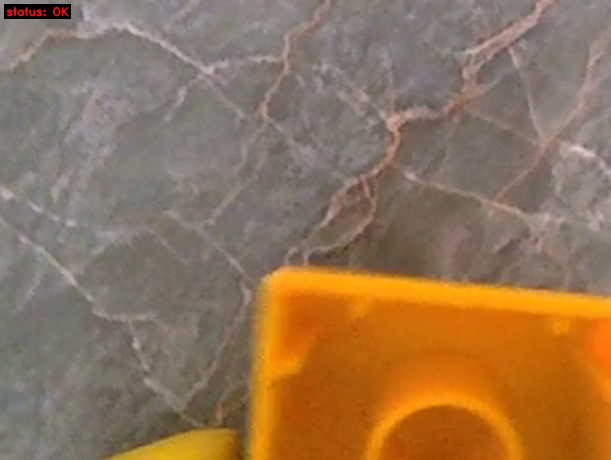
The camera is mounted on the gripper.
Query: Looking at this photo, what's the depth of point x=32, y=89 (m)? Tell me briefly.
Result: I'd say 0.096 m.
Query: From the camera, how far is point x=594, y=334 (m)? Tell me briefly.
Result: Estimated at 0.072 m.
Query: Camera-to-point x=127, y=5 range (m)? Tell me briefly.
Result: Approximately 0.093 m.
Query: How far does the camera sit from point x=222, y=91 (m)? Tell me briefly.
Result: It's 0.093 m away.
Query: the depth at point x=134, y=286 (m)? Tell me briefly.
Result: I'd estimate 0.097 m.
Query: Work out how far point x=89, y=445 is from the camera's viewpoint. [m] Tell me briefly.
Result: 0.100 m or so.
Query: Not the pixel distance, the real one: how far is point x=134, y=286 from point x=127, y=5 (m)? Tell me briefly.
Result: Roughly 0.029 m in a straight line.
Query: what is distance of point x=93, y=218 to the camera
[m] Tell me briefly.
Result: 0.097 m or so.
